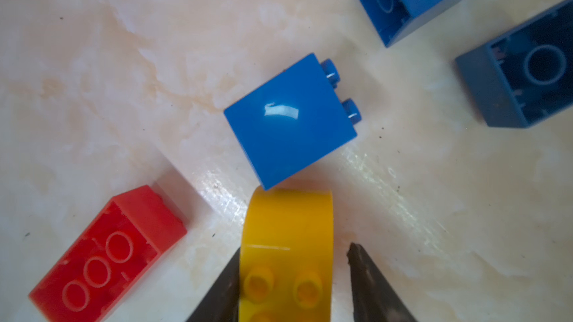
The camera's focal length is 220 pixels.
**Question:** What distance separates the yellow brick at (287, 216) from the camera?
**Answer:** Looks like 0.079 m.

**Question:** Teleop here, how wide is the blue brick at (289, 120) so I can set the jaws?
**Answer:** About 0.038 m across.

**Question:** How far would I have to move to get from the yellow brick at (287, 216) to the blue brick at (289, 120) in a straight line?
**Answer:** I get 0.032 m.

